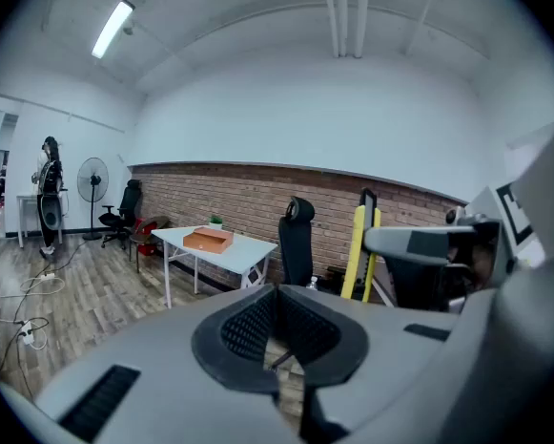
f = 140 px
Is pixel column 159, row 158 more than 3 m from where the picture was taken?
A) Yes
B) No
Answer:
B)
In terms of distance to the camera, which is greater: pixel column 193, row 165 or pixel column 358, row 144?
A) pixel column 193, row 165
B) pixel column 358, row 144
Answer:
A)
Where along the depth axis is pixel column 321, row 98, counting from the camera?
A) 1.060 m
B) 2.303 m
Answer:
A)
